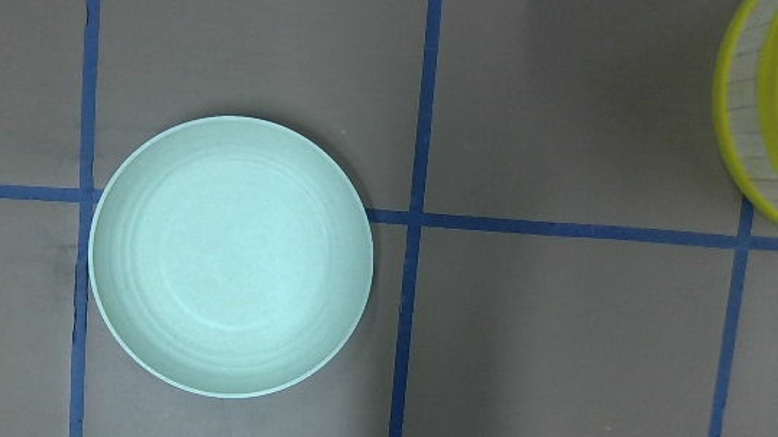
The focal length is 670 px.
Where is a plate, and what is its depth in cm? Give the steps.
Position in the image: (230, 256)
Edge pixels: (88, 256), (372, 256)
Apparent span = 372 - 88 = 284 px
Physical span ≈ 19.9 cm
Distance = focal length * physical span / apparent span = 670 * 19.9 / 284 = 46.9 cm
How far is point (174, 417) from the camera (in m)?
0.51
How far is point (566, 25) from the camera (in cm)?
47.8
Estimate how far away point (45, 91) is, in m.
0.48
